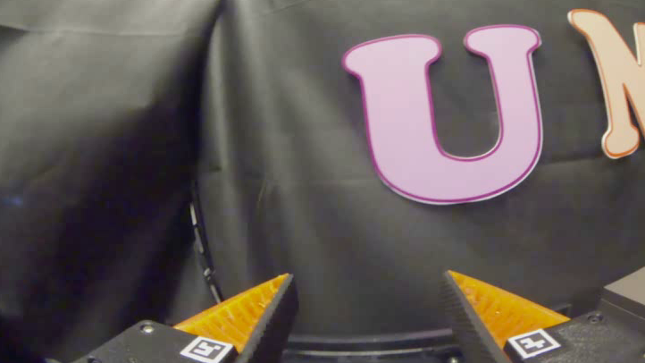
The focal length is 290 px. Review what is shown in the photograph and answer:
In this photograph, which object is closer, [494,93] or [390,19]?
[494,93]

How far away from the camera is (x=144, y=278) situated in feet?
1.009

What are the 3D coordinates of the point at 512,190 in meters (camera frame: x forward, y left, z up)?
(0.359, -0.271, -0.022)

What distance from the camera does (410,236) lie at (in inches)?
16.20

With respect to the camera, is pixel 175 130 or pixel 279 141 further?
pixel 279 141

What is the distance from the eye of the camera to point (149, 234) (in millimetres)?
327

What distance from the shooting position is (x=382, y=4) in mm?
382

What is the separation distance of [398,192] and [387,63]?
0.220 meters

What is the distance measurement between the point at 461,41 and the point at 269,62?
0.312 metres

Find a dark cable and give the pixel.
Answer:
(201, 251)

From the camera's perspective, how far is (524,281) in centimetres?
36.3

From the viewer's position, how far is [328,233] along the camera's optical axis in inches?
17.23

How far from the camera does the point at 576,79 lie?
0.294 meters

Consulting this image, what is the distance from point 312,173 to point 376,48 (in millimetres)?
238

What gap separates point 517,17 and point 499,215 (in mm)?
363

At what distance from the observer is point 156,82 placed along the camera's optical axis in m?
0.316

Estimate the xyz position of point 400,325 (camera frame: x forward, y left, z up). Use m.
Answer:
(0.422, -0.117, -0.281)
